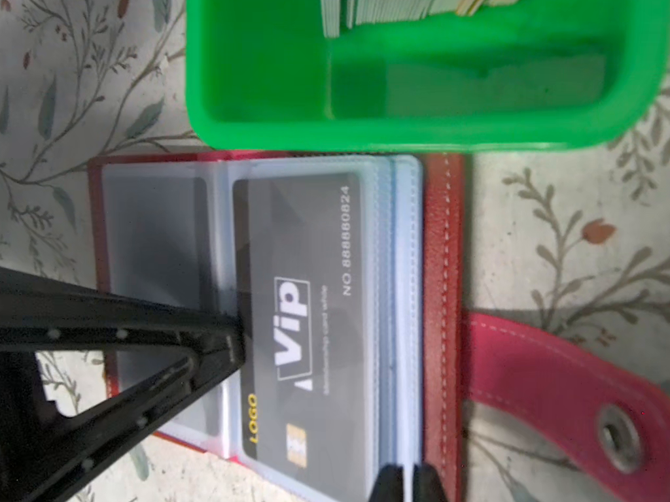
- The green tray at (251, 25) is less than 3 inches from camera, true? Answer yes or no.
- no
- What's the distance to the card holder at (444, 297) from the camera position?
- Close to 10.8 centimetres.
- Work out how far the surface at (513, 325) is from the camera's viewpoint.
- Close to 10.2 centimetres.
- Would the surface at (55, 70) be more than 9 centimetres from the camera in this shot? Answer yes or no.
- yes
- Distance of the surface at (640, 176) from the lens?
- It's about 8.5 centimetres away.
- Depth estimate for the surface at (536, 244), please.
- Close to 9.9 centimetres.
